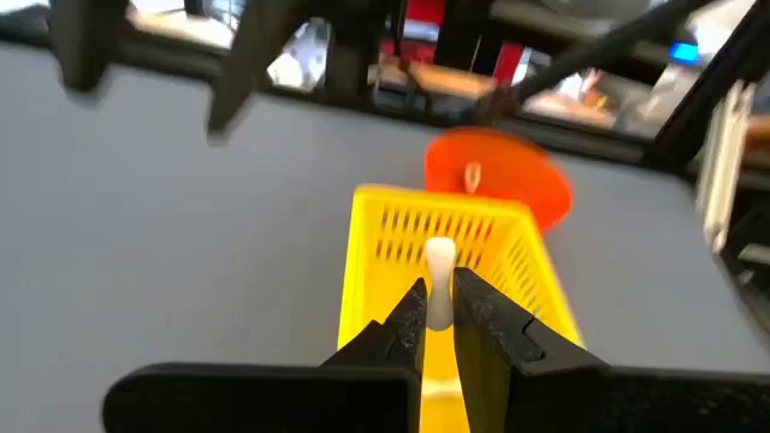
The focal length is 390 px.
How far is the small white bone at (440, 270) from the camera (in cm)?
9.6
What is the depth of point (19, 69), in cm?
37.3
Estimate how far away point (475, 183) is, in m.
0.347
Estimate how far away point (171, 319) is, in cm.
21.8
